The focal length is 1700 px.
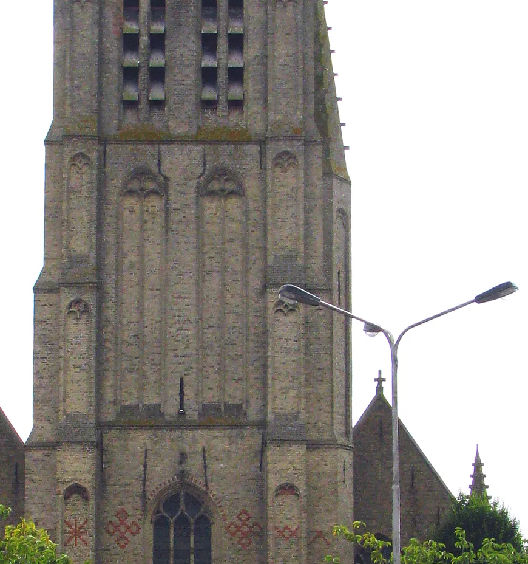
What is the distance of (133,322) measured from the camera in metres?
44.9

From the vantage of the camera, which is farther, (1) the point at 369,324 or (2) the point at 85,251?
(2) the point at 85,251

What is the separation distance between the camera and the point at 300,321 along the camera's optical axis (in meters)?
44.6

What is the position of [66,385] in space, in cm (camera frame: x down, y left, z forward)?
(268, 512, 4376)

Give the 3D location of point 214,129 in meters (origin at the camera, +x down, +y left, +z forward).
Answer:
(-4.15, 1.35, 46.10)

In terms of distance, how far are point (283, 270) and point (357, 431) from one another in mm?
6329

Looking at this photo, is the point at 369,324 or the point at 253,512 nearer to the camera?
the point at 369,324

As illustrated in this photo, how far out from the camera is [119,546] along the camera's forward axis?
4371 centimetres

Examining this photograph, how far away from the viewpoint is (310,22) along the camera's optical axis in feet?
154

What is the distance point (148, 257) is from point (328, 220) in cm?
503

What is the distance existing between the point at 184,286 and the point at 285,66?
6.63 meters

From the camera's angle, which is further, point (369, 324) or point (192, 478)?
point (192, 478)

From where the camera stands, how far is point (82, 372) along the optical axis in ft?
144

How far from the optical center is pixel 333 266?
151 feet

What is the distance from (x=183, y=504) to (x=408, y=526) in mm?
7907

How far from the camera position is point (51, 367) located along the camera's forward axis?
44.3m

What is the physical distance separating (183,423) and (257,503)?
2.85 meters

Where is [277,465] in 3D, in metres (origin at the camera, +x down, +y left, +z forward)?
(4.70, -0.33, 43.54)

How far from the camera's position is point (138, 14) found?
153 feet

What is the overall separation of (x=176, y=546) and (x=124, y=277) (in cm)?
723

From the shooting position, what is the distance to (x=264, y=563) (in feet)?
143
